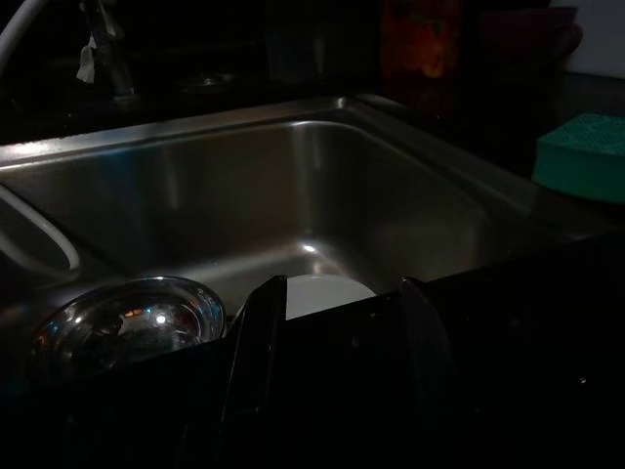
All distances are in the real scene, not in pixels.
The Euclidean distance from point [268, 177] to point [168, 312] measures 19 centimeters.
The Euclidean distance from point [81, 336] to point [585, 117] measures 42 centimeters.
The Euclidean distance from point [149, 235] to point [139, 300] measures 10 centimeters.
